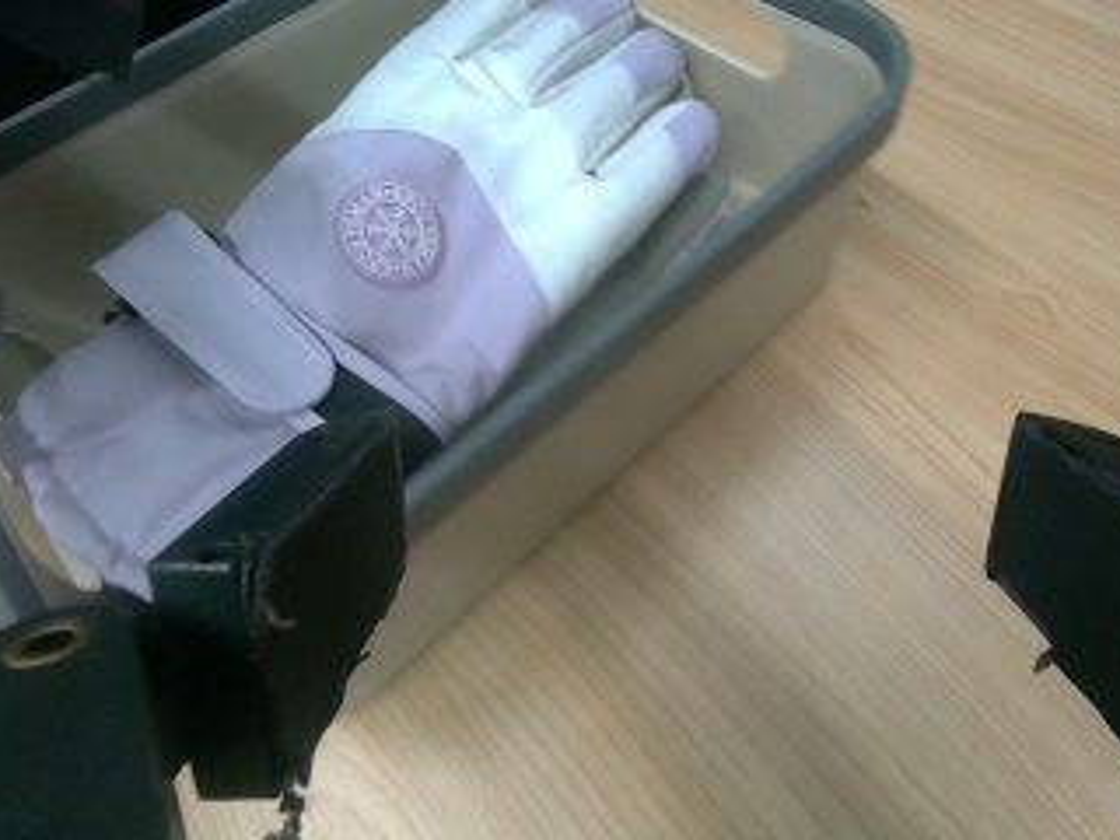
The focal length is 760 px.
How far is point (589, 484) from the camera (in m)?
0.23
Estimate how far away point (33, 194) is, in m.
0.24
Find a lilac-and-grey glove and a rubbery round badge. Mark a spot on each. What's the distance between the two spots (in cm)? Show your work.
Lilac-and-grey glove: at (502, 155), depth ~ 22.6 cm
Rubbery round badge: at (390, 225), depth ~ 21.1 cm
Gap in the image plane ~ 3.8 cm
Depth gap = 22.6 - 21.1 = 1.5 cm
Distance = sqrt(gap in the image plane**2 + depth gap**2) = sqrt(3.8**2 + 1.5**2) = 4.1 cm
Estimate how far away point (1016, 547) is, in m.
0.09
